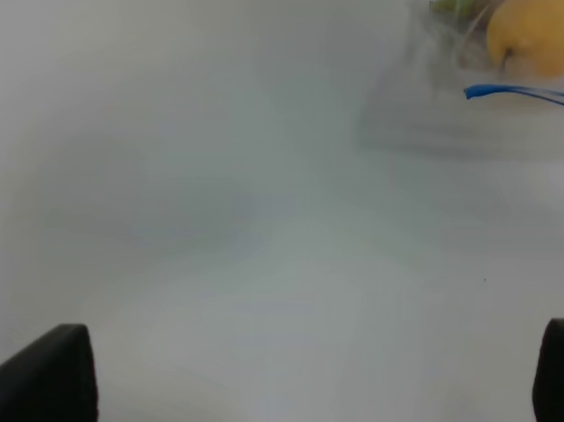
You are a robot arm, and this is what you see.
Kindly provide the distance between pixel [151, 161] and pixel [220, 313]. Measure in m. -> 0.149
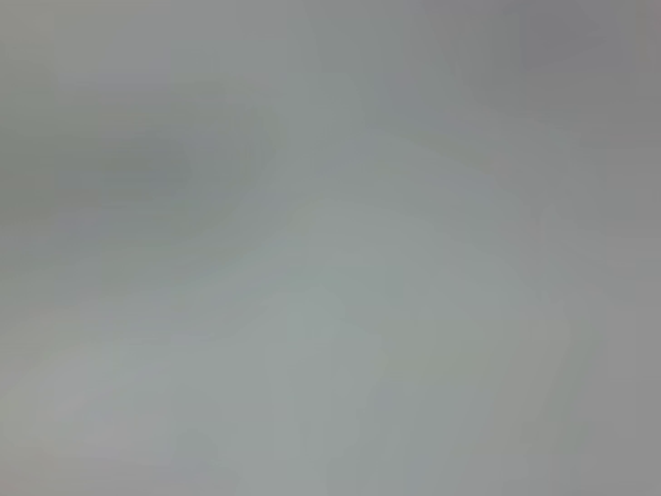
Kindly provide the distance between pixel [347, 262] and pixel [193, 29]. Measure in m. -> 0.136
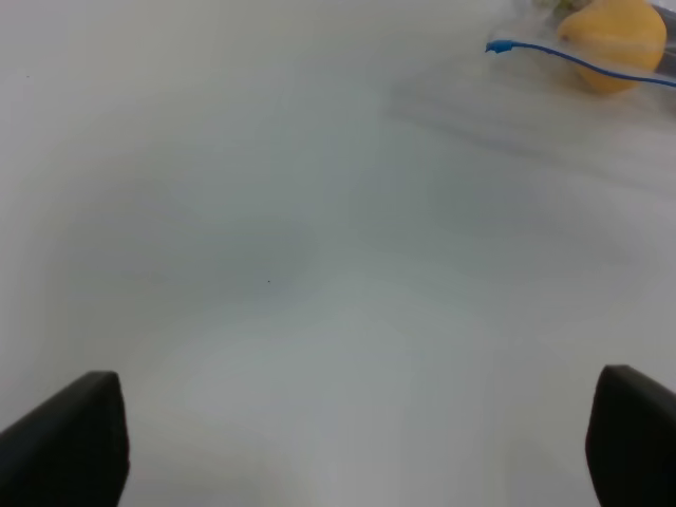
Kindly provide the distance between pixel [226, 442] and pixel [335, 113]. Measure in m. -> 0.301
